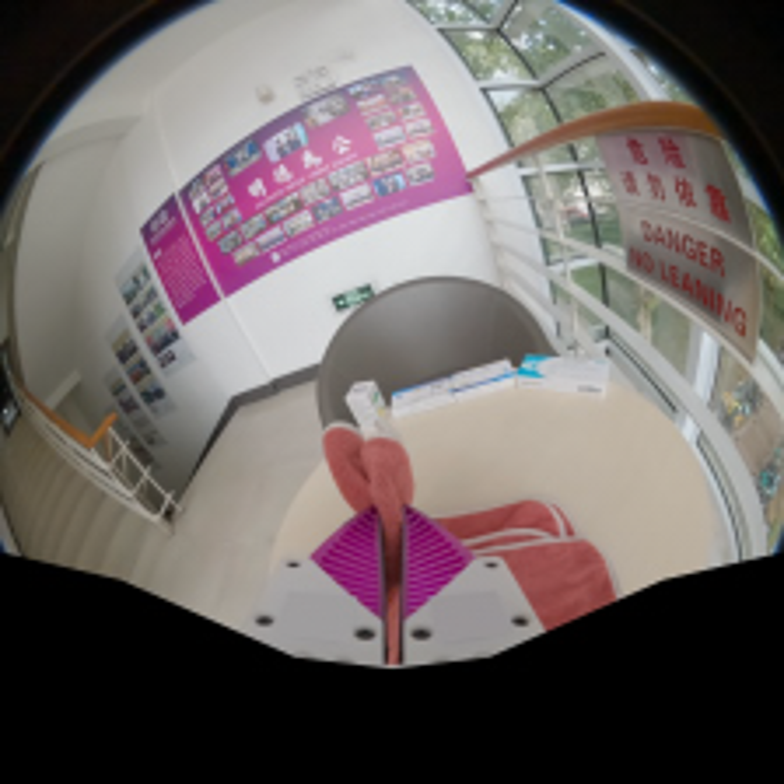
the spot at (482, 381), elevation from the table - 21 mm
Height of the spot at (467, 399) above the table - 0 mm
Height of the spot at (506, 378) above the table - 18 mm
